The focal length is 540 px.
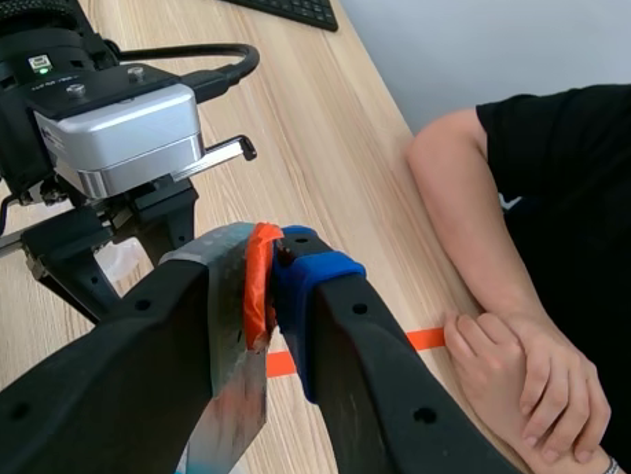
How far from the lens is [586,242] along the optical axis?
0.60m

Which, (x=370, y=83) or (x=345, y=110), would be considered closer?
(x=345, y=110)

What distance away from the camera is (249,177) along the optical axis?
0.55m

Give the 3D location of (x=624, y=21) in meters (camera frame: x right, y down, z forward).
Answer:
(0.440, -0.307, 0.751)

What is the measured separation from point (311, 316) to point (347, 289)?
0.01m

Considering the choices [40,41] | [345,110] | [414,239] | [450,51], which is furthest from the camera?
[450,51]

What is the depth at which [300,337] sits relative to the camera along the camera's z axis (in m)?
0.11

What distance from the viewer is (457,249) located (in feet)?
1.99

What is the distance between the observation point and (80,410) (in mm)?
65

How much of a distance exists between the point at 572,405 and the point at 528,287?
132 millimetres

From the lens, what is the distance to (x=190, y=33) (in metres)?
0.64

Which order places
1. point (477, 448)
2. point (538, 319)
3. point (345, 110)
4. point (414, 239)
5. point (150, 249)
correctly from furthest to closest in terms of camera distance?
point (345, 110) → point (414, 239) → point (538, 319) → point (150, 249) → point (477, 448)

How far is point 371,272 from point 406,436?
0.49 meters

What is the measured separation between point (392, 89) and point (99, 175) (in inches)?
33.64

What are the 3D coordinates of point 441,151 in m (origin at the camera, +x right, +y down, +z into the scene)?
(0.150, -0.101, 0.639)

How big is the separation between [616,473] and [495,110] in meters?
0.40

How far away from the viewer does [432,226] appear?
2.125 feet

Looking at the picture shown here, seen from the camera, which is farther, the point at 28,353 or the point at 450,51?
the point at 450,51

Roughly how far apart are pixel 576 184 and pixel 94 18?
1.848 ft

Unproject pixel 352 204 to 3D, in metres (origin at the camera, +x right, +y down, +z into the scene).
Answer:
(0.041, -0.037, 0.601)

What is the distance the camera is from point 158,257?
25.2 cm

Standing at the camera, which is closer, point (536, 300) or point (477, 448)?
point (477, 448)

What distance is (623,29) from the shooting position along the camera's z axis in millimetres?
758
